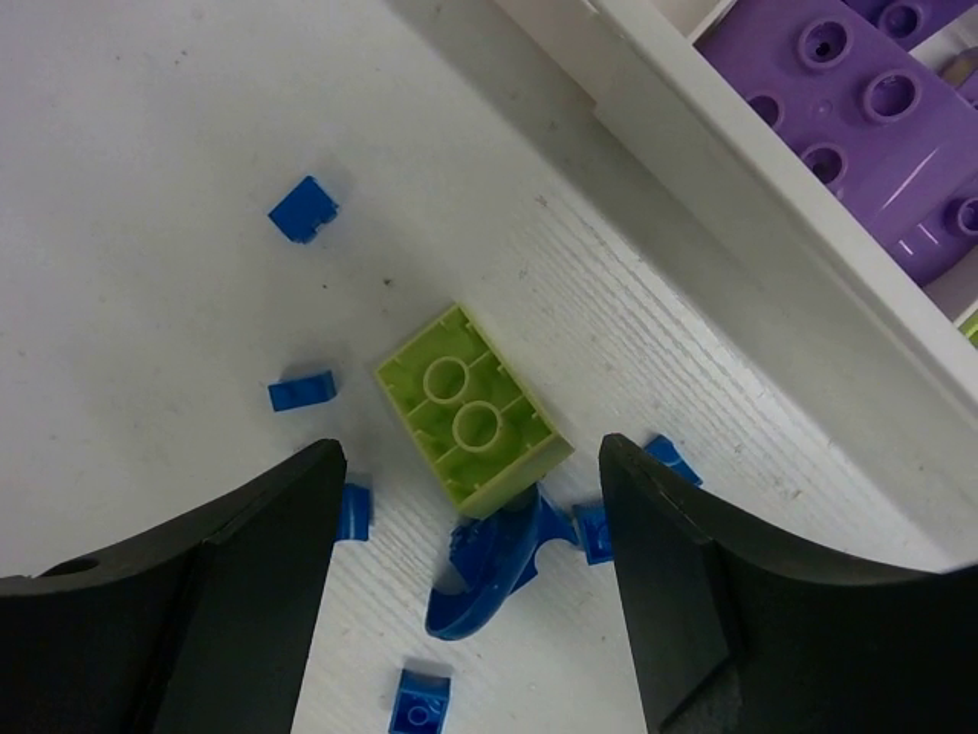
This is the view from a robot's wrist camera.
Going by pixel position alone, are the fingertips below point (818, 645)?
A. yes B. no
B
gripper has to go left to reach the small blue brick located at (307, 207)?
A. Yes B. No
A
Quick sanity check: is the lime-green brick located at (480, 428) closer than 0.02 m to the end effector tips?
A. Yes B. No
A
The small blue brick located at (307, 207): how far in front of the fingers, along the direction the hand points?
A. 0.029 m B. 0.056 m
B
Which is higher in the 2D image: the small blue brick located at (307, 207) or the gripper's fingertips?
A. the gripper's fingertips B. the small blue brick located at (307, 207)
B
